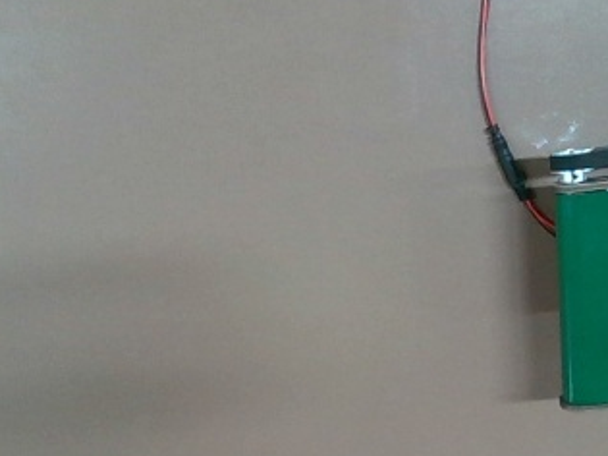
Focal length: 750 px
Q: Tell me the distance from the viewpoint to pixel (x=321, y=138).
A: 55.5 cm
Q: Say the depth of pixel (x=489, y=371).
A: 57.8 cm
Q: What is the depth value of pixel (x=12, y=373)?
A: 59.2 cm
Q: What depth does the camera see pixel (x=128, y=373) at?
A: 58.9 cm
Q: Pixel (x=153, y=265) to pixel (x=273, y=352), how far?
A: 11.4 cm
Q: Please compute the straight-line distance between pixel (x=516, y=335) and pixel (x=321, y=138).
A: 21.3 cm
